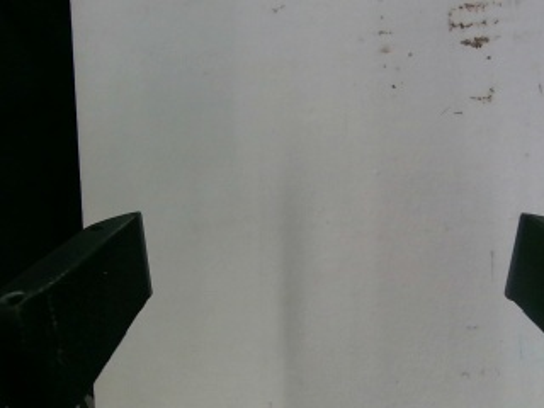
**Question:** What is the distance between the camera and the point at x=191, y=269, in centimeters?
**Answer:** 22 centimeters

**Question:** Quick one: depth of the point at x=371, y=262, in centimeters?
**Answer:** 21 centimeters

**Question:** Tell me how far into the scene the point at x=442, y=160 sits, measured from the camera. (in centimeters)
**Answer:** 21 centimeters

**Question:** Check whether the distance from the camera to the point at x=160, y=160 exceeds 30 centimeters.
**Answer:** no

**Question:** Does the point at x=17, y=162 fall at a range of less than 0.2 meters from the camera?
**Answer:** no

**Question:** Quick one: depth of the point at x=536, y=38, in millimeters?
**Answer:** 210 millimeters

